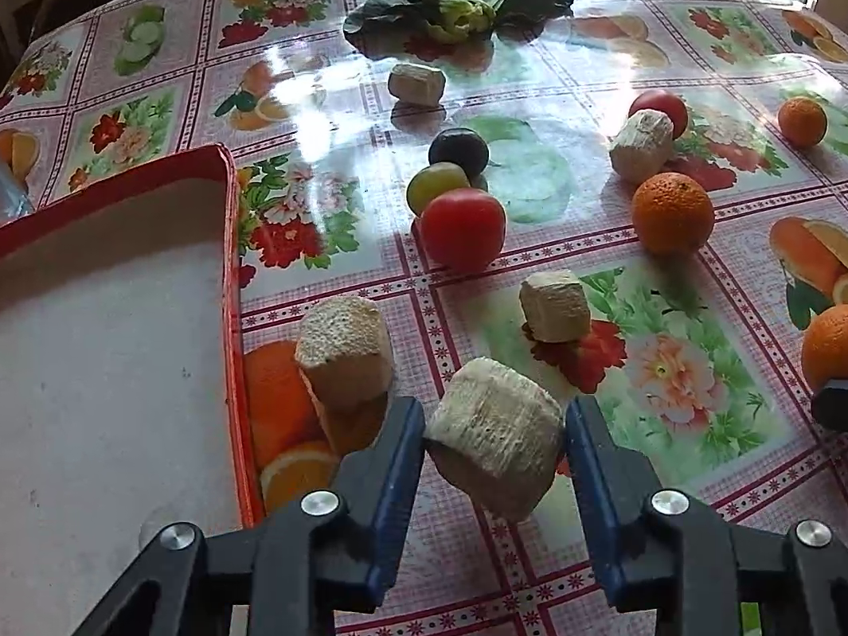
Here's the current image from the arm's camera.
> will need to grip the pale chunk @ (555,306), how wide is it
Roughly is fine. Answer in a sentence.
That'd be about 23 mm.
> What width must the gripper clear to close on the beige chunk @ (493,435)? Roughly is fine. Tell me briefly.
32 mm
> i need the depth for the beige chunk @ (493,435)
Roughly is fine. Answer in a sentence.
It's roughly 110 mm from the lens.
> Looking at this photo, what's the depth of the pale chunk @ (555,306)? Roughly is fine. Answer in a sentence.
The pale chunk @ (555,306) sits about 161 mm away.
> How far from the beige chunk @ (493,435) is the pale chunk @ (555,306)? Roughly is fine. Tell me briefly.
~62 mm
